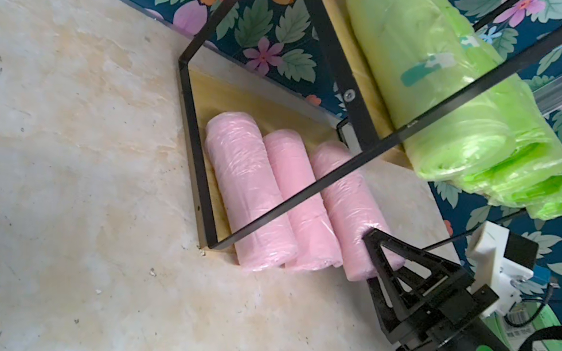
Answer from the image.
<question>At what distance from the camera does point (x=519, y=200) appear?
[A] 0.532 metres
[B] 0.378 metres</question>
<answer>[B] 0.378 metres</answer>
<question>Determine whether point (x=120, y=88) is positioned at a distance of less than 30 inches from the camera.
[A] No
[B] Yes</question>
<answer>[B] Yes</answer>
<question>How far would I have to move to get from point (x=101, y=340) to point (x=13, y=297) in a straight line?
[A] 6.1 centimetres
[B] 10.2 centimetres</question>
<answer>[A] 6.1 centimetres</answer>
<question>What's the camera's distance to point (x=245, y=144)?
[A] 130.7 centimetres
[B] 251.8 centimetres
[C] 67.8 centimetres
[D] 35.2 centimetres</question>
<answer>[D] 35.2 centimetres</answer>
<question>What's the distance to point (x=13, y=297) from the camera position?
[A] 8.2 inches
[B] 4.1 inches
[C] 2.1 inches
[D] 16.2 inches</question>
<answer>[A] 8.2 inches</answer>
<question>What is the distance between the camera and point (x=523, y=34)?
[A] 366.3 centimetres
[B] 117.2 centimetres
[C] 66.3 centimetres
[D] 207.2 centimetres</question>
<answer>[C] 66.3 centimetres</answer>
